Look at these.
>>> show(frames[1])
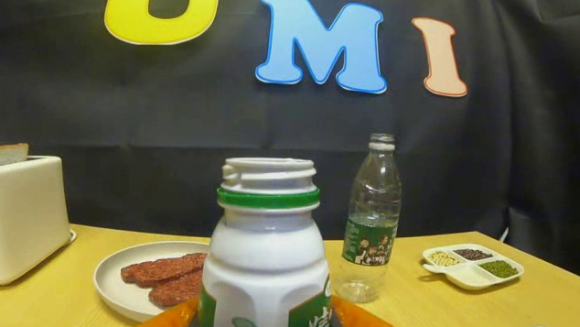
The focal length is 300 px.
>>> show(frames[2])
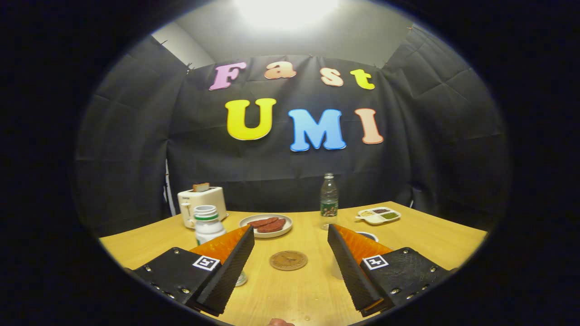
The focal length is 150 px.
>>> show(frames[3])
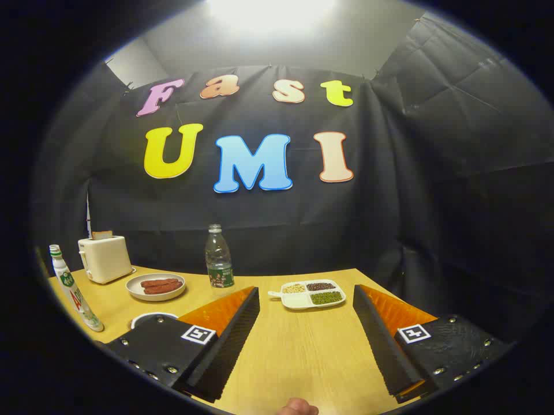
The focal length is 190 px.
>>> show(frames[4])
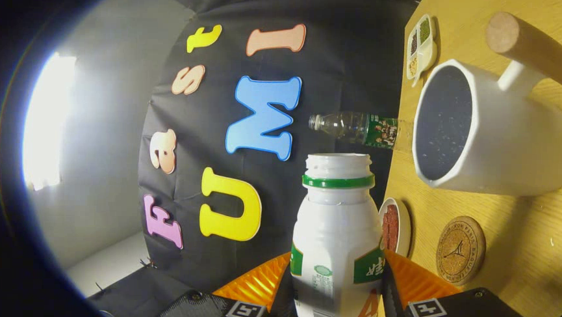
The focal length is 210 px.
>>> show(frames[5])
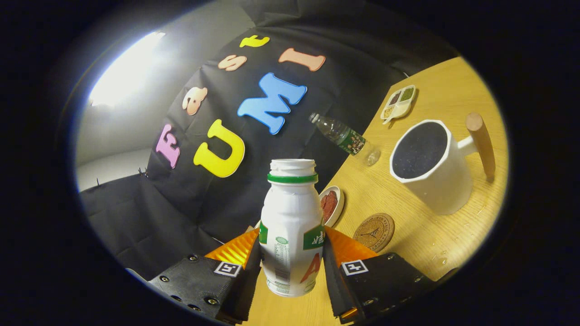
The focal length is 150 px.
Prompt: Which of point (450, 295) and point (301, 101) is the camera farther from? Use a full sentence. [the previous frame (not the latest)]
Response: Seen from the camera, of point (450, 295) and point (301, 101) the further one is point (301, 101).

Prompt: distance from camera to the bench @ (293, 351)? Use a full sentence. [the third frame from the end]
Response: The image puts the bench @ (293, 351) at a depth of 199 millimetres.

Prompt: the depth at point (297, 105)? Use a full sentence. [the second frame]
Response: Point (297, 105) sits 880 millimetres from the camera.

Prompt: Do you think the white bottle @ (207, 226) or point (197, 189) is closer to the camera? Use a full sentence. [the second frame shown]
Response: Of the white bottle @ (207, 226) and point (197, 189), the one in front from the camera's view is the white bottle @ (207, 226).

